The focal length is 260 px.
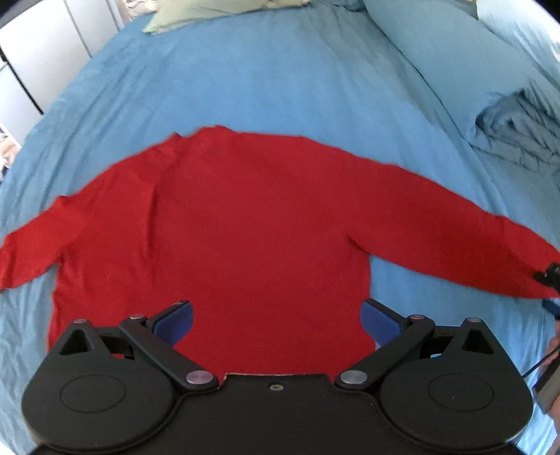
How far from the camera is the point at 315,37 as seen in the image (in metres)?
0.525

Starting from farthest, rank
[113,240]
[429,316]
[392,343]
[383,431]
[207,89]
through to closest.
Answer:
[207,89], [113,240], [429,316], [392,343], [383,431]

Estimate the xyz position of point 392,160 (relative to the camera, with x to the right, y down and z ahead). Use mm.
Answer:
(165, -114, 328)

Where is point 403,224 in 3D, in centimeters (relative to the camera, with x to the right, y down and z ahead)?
(15.3, -2.0, 28.6)

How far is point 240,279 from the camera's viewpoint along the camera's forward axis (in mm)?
277

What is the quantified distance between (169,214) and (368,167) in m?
0.272

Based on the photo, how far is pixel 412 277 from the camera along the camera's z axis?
0.262 metres

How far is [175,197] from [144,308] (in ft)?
0.503

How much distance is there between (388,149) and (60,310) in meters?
0.542

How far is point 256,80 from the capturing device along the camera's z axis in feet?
1.452

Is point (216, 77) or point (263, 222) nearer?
point (263, 222)

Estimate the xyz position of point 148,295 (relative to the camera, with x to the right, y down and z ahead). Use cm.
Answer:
(-15.3, 6.5, 27.8)

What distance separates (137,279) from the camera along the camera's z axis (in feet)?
0.939

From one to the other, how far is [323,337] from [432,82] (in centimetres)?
49.8

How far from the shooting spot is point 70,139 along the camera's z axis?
438 mm

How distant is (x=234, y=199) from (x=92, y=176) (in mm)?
297

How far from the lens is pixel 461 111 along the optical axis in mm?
305

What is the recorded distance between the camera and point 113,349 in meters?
0.079

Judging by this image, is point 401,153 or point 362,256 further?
point 401,153

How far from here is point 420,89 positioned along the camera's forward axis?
15.00 inches

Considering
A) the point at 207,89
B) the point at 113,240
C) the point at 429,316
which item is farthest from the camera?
the point at 207,89

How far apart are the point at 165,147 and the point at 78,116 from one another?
405 millimetres

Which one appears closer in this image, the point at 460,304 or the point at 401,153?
the point at 460,304
